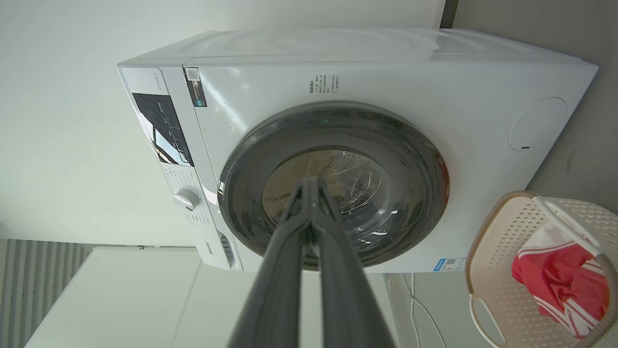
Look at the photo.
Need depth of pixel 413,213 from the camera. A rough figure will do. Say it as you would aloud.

Five hundred twenty-seven millimetres.

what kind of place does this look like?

it looks like an indoor laundry area with plain pale walls.

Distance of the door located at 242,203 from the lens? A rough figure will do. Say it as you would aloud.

Five hundred nine millimetres.

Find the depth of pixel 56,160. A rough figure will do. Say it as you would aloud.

One thousand one hundred thirty-nine millimetres.

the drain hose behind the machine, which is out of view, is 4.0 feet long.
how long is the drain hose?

the drain hose is 4.0 feet long.

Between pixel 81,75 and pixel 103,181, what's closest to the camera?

Pixel 81,75.

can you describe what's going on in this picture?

a white front-loading washing machine with a round dark-rimmed door fills much of the view, and the image looks turned on its side. a light-colored laundry basket with red and white fabric in it sits near the lower right. the gripper's dark fingers reach in from the bottom edge.

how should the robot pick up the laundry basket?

grip it firmly by a handle or the rim and keep it level so the clothes don't fall out.

